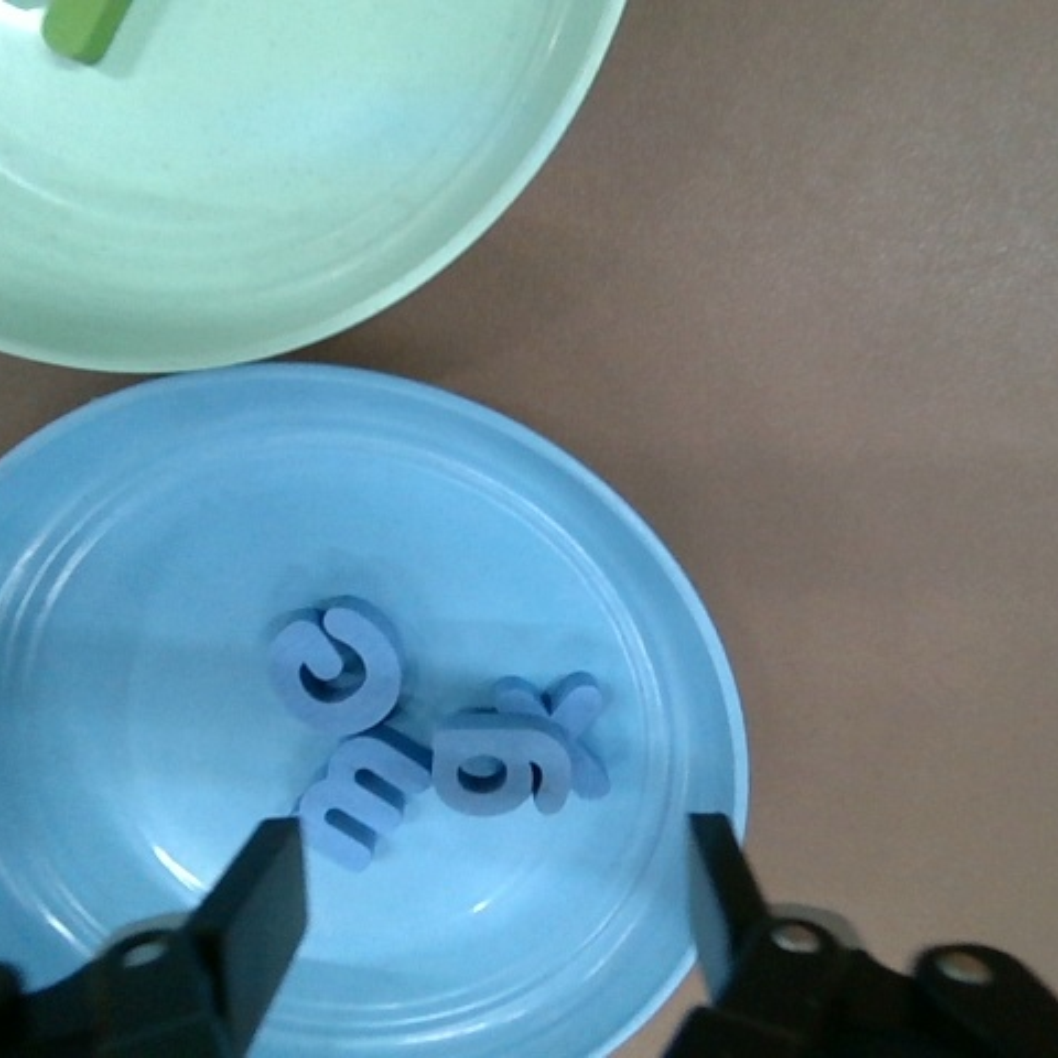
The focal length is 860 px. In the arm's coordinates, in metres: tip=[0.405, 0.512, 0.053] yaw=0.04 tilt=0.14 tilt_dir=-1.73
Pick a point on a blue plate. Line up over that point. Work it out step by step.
Blue plate: pixel (91, 739)
Where the gripper would land: (509, 752)
Gap right in the picture: about -0.106 m
Gap up in the picture: about -0.004 m
Picture right, in the arm's axes = (cos(yaw), sin(yaw)) = (cos(0.04), sin(0.04)) = (0.999, 0.040)
Picture up, in the arm's axes = (-sin(yaw), cos(yaw)) = (-0.040, 0.999)
Move = gap right * picture right + gap up * picture up = -0.106 * (0.999, 0.040) + (-0.004) * (-0.040, 0.999) = (-0.106, -0.008) m
Goal = tip + move = (0.405, 0.512) + (-0.106, -0.008) = (0.299, 0.504) m
Length of the move = sqrt((-0.106)^2 + (-0.008)^2) = 0.106 m
Lined up before moving (within 0.02 m)? 0.106 >= 0.02, so no
